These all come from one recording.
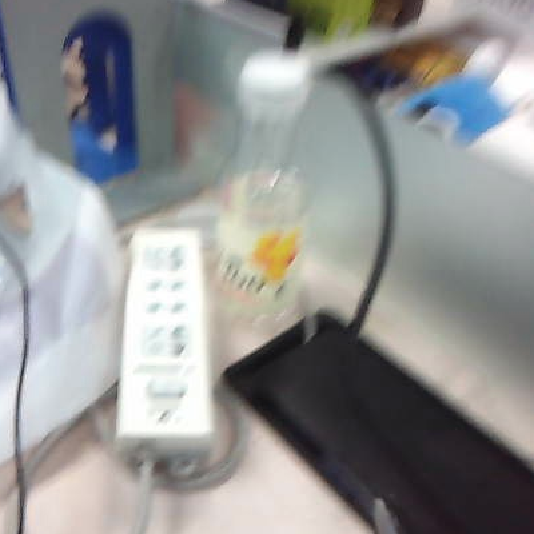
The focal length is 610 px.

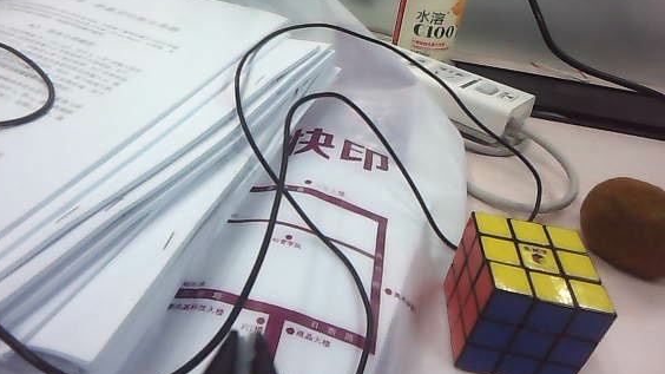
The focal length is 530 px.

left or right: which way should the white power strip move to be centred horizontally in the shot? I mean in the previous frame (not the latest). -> right
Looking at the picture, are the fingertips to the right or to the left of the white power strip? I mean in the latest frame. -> left
